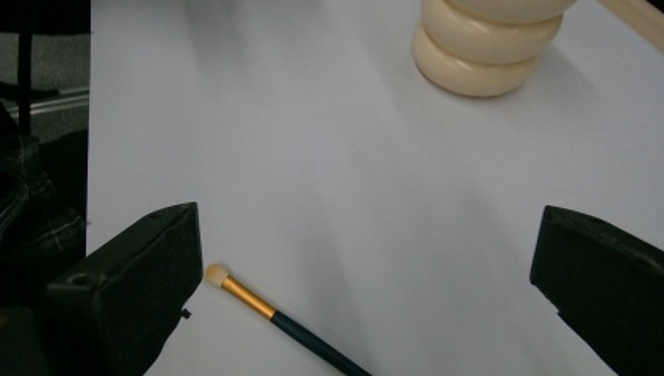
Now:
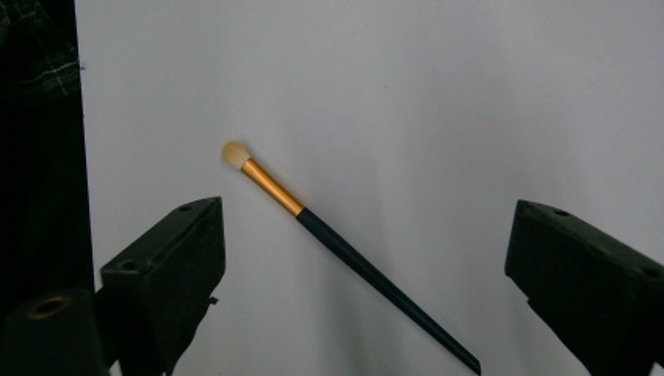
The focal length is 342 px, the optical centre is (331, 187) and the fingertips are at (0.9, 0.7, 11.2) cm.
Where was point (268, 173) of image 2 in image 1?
[245, 286]
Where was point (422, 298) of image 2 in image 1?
out of view
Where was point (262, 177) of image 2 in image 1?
[239, 290]
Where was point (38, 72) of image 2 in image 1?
[38, 235]
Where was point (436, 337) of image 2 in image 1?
out of view
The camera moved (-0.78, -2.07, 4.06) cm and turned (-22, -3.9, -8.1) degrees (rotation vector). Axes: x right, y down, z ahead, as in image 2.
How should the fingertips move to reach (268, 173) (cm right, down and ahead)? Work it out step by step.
Match in image 1: (245, 286)
Lens distortion: small
Without the rotation = (245, 286) rotated by (22, 3.9, 8.1) degrees = (268, 141)
Shift in y = 141 - 173 = -32 px
Pixels from centre = 141 - 187 = -46 px
Depth = (focal length * move down - pixels from centre * move ahead) / shift = (342 * (-2.07) - (-46) * 4.06) / (-32) = (-707.94 - (-186.76)) / (-32) = -521.18 / (-32) = 16.3 cm
Right of the camera = (x - centre x) * depth / focal length = (268 - 331) * 16.3 / 342 = -3.0 cm
Down from the camera = (y - centre y) * depth / focal length = (173 - 187) * 16.3 / 342 = -0.7 cm
From the fingertips = (right, down, depth) - fingertips = (-3.0, -0.7, 16.3) - (0.9, 0.7, 11.2) = (-3.9, -1.4, 5.1) cm
Between the fingers? no
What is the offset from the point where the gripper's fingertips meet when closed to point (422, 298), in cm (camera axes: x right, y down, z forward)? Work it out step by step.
Match in image 1: out of view, so can't triangulate
Depth by eye ≈ 15.8 cm
Right of the camera = (x - centre x) * depth / focal length = (422 - 331) * 15.8 / 342 = 4.2 cm
Down from the camera = (y - centre y) * depth / focal length = (298 - 187) * 15.8 / 342 = 5.1 cm
From the fingertips = (right, down, depth) - fingertips = (4.2, 5.1, 15.8) - (0.9, 0.7, 11.2) = (3.3, 4.4, 4.6) cm
Between the fingers? no
